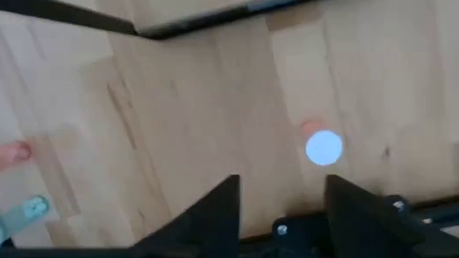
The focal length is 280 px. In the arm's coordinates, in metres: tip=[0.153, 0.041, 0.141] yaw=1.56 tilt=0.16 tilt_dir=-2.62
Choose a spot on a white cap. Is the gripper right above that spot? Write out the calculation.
White cap: at (323, 147)
Going straight down, the gripper lands at: (284, 119)
Offset right in the picture ≈ 0.029 m
Offset up in the picture ≈ -0.010 m
Picture right, in the arm's axes = (cos(yaw), sin(yaw)) = (cos(1.56), sin(1.56)) = (0.011, 1.000)
Picture up, in the arm's axes = (-sin(yaw), cos(yaw)) = (-1.000, 0.011)
Move = offset right × picture right + offset up × picture up = 0.029 × (0.011, 1.000) + (-0.010) × (-1.000, 0.011) = (0.010, 0.029) m
New position = tip + move = (0.153, 0.041) + (0.010, 0.029) = (0.163, 0.070) m
Length of the move = √(0.010² + 0.029²) = 0.031 m
Lined up (within 0.02 m)? 0.031 ≥ 0.02, so no
